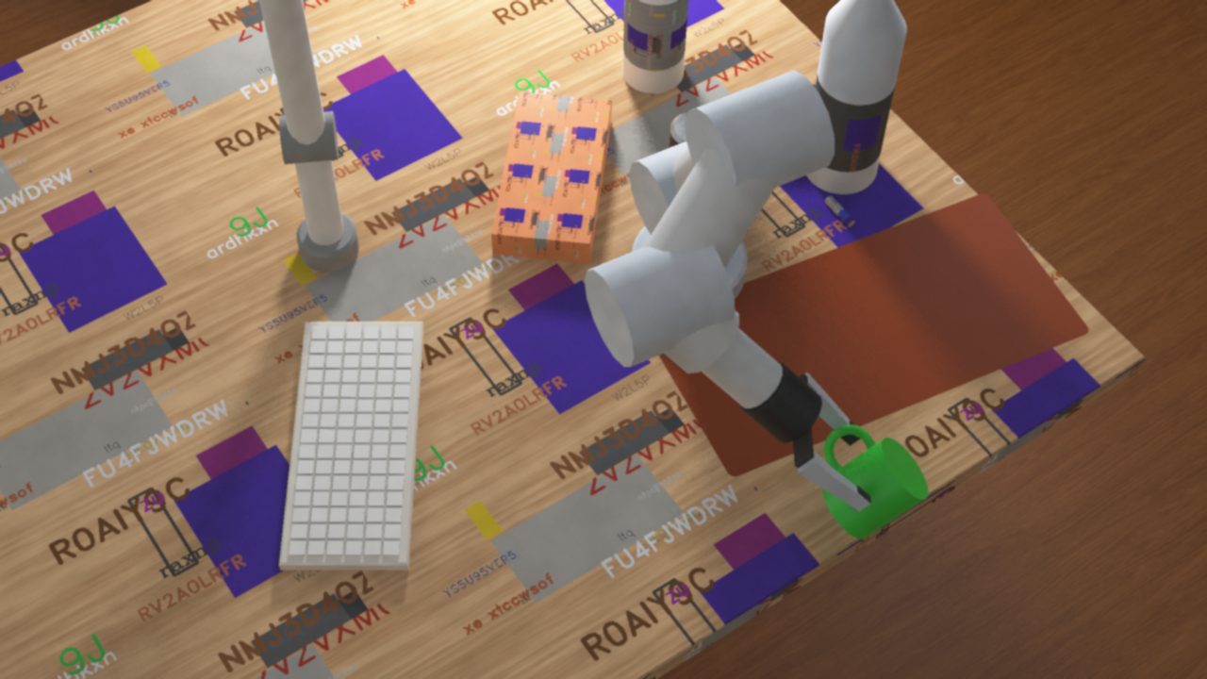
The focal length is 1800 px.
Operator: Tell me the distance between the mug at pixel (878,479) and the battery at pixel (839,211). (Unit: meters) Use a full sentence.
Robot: A straight line from the mug at pixel (878,479) to the battery at pixel (839,211) would be 0.43m long.
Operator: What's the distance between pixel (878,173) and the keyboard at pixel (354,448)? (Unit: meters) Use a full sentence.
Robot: The real-world distance between pixel (878,173) and the keyboard at pixel (354,448) is approximately 0.71m.
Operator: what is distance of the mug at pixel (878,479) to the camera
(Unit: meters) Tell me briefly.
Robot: The depth at the mug at pixel (878,479) is 1.76m.
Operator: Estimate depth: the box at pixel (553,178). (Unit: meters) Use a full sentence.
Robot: Seen from the camera, the box at pixel (553,178) lies at a depth of 2.07m.
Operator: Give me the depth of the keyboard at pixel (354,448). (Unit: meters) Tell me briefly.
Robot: The depth at the keyboard at pixel (354,448) is 1.89m.
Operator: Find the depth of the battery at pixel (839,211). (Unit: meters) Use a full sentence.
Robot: The battery at pixel (839,211) lies at roughly 2.09m from the camera.
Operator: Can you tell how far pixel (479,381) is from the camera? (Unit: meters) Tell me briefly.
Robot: Along the camera's viewing axis, pixel (479,381) is 1.96m out.
